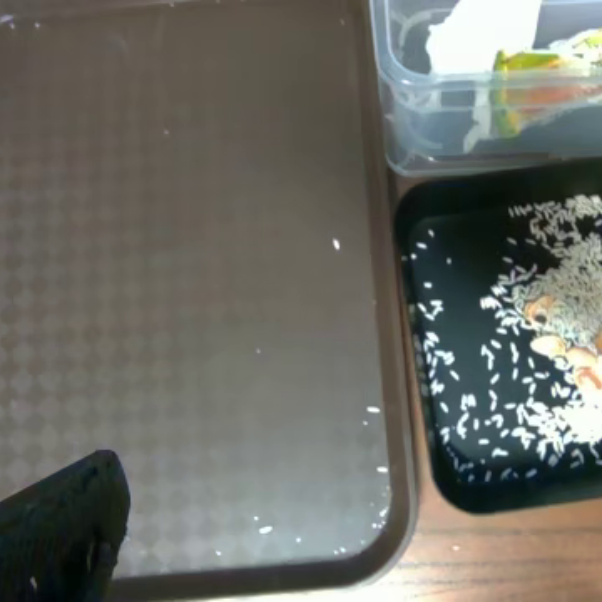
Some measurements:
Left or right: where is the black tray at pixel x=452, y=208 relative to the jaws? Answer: right
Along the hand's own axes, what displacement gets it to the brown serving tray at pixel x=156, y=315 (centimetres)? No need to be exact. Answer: left: 14, down: 8 and forward: 23
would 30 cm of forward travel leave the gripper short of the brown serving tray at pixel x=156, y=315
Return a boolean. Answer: False
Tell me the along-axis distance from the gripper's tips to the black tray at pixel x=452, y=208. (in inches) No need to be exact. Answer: 11
